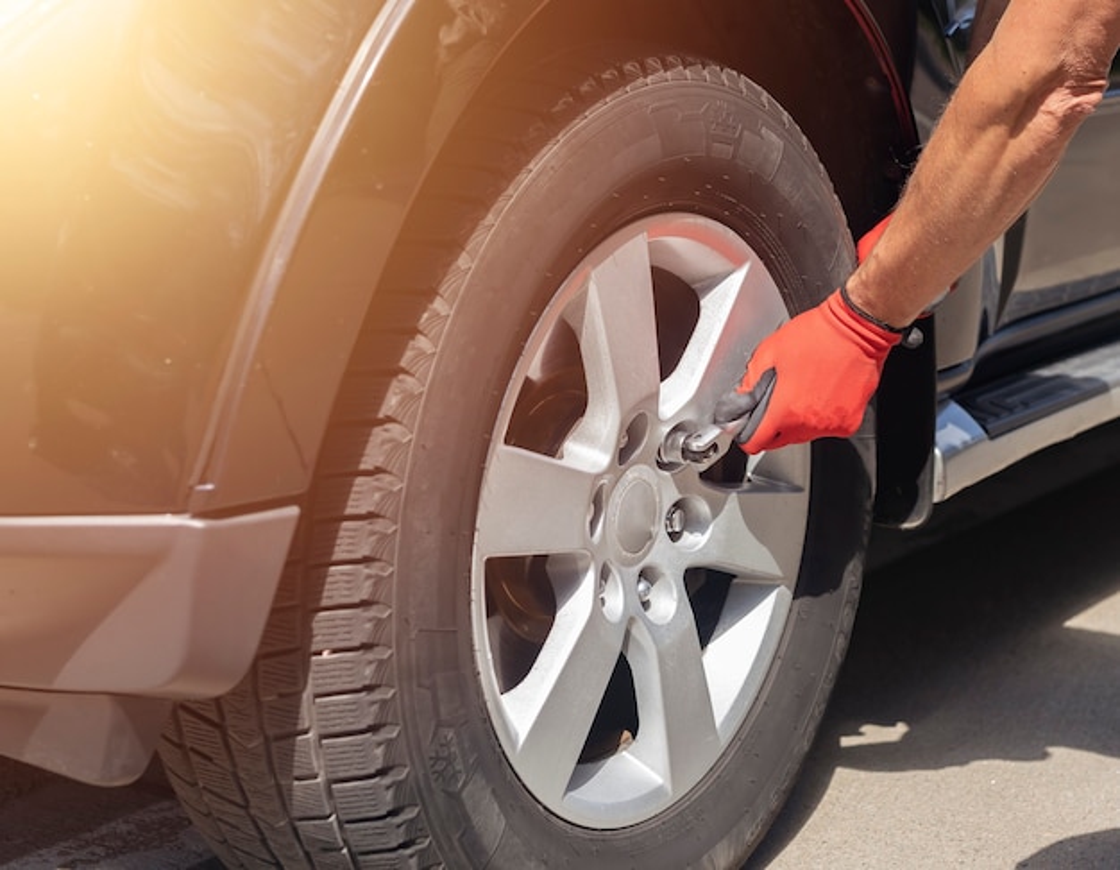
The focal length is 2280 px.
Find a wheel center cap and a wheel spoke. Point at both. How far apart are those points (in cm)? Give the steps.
Wheel center cap: pixel (634, 514), depth: about 180.8 cm
Wheel spoke: pixel (618, 342), depth: about 176.9 cm
Gap across the image: about 13.5 cm
Depth gap = 180.8 - 176.9 = 3.9 cm
Straight-line distance = sqrt(gap across the image^2 + depth gap^2) = sqrt(13.5^2 + 3.9^2) = 14.1 cm
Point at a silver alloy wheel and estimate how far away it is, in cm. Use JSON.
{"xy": [627, 530], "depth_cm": 180.5}
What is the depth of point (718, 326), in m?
1.885
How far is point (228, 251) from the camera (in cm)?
147.4
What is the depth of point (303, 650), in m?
1.598
